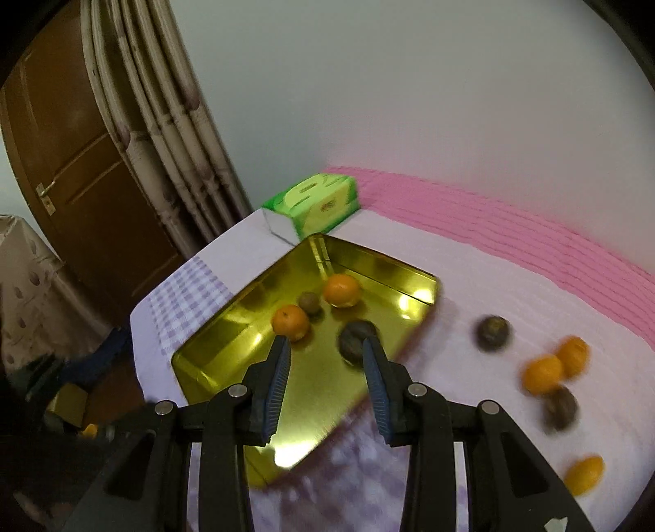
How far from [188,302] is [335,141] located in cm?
46.4

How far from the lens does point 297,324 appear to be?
0.808ft

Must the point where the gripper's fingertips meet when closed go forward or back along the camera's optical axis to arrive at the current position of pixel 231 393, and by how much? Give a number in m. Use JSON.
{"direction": "back", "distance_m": 0.054}

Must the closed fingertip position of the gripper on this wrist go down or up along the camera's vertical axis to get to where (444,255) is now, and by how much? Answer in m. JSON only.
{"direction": "up", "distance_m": 0.062}

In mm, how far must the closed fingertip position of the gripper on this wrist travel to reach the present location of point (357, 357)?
92

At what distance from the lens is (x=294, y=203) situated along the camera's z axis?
361mm

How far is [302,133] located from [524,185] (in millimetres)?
532

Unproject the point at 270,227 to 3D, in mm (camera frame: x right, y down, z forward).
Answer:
(-95, -83, 420)

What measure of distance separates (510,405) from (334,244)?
0.257m

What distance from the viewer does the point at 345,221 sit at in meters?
0.401

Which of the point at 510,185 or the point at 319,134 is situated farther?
the point at 319,134

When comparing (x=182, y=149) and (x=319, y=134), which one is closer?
(x=319, y=134)

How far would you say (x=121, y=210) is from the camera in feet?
2.680

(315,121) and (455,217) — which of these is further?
(315,121)

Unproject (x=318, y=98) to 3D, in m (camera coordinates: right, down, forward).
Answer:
(-0.019, -0.401, 0.467)

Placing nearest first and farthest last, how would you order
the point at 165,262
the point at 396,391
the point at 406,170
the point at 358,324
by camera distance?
1. the point at 396,391
2. the point at 358,324
3. the point at 406,170
4. the point at 165,262

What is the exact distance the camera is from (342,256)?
0.995 ft

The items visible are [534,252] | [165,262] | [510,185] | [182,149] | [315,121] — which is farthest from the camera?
[165,262]

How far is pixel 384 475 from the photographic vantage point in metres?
0.141

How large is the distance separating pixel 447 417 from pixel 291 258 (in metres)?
0.259

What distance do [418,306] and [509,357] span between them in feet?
0.368

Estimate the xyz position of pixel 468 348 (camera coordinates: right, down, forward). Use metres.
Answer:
(0.133, 0.068, 0.204)

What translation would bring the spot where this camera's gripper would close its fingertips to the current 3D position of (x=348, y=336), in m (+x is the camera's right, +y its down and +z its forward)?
(0.019, 0.017, 0.090)

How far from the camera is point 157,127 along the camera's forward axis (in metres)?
0.729

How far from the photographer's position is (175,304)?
36.3cm

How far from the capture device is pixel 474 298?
240mm

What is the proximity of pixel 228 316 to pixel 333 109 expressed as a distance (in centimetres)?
47.0
